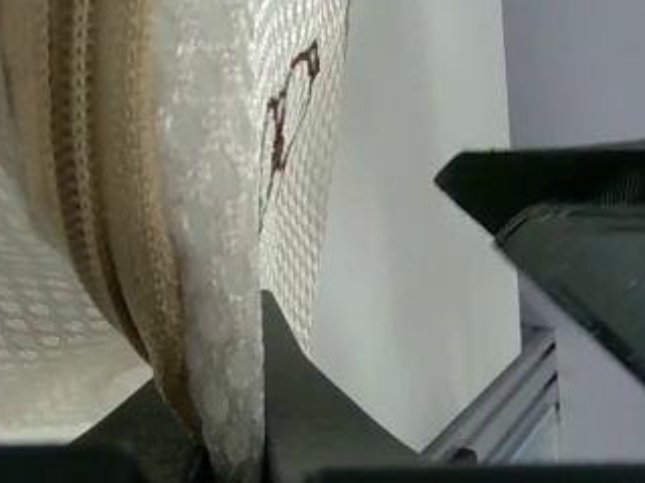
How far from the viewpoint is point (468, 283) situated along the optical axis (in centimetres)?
57.8

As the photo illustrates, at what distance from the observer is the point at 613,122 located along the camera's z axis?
651 mm

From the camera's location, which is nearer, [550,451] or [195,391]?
[195,391]

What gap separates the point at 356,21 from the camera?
43.2cm

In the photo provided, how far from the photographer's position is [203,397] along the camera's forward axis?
87mm

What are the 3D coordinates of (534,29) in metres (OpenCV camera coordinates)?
(0.172, -0.173, 0.658)

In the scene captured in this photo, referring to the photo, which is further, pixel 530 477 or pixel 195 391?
pixel 195 391

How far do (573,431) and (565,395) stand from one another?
0.119 feet

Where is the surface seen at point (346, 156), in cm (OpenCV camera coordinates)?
(1.2, -4.6, 42.9)

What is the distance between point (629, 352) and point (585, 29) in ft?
1.673

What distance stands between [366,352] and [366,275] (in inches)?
1.73

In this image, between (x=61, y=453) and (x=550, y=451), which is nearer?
(x=61, y=453)

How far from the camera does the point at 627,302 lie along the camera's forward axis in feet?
0.610

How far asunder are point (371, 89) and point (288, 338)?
1.137 feet

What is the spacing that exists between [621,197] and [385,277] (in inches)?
9.32

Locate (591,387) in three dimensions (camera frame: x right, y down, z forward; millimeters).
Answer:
(241, 131, 745)

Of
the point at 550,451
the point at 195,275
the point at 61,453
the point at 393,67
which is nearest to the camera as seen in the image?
the point at 61,453

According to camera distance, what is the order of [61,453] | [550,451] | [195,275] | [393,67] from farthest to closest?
[550,451]
[393,67]
[195,275]
[61,453]

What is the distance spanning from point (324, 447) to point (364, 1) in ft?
1.285

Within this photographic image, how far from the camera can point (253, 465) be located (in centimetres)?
7.3

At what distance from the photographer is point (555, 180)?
0.240m

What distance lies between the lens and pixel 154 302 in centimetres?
8.5

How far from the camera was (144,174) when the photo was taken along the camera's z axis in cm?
8.2
